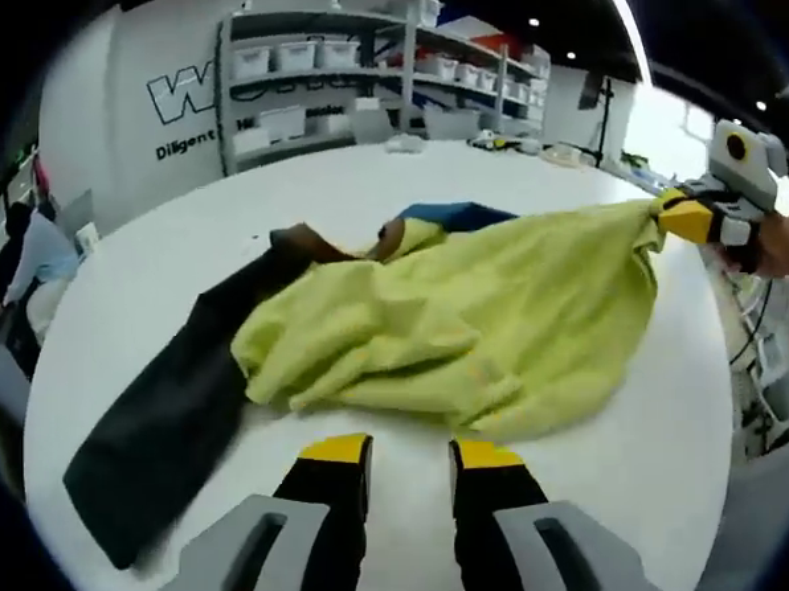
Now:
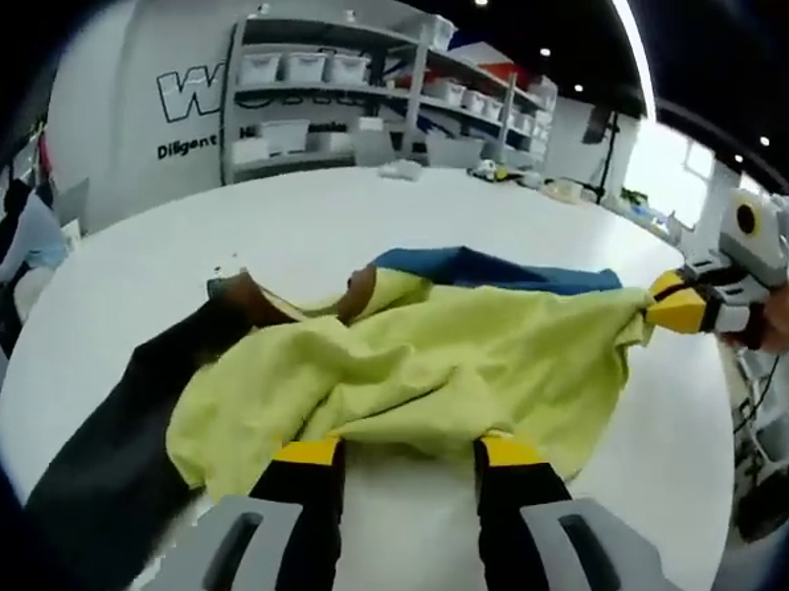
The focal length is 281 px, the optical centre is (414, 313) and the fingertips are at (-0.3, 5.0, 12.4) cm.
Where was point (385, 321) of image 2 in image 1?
[414, 261]
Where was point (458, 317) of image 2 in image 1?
[480, 251]
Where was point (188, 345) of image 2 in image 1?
[251, 286]
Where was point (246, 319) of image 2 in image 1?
[303, 262]
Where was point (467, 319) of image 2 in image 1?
[489, 252]
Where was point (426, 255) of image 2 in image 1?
[441, 209]
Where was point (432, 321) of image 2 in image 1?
[455, 257]
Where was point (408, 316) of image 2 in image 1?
[432, 256]
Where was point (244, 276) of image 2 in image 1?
[301, 226]
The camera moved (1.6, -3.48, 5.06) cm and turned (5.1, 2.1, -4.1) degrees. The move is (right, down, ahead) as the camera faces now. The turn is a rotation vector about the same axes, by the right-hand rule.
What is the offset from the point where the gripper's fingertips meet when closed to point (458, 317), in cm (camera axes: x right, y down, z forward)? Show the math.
Same point in image 1: (480, 251)
Lens distortion: too large to triangulate
Depth ≈ 18.8 cm
Right of the camera = (x − centre x) × depth ÷ focal length = (458 − 414) × 18.8 ÷ 281 = 2.9 cm
Down from the camera = (y − centre y) × depth ÷ focal length = (317 − 313) × 18.8 ÷ 281 = 0.3 cm
Offset = (right, down, depth) − fingertips = (2.9, 0.3, 18.8) − (-0.3, 5.0, 12.4) = (3.2, -4.7, 6.4) cm
Between the fingers? no
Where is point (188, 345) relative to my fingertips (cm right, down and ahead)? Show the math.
Same point in image 1: (251, 286)
Lens distortion: too large to triangulate
Depth ≈ 13.5 cm
Right of the camera ≈ -14.4 cm
Down from the camera ≈ 2.1 cm
Offset = (right, down, depth) − fingertips = (-14.4, 2.1, 13.5) − (-0.3, 5.0, 12.4) = (-14.1, -2.9, 1.1) cm
Between the fingers? no
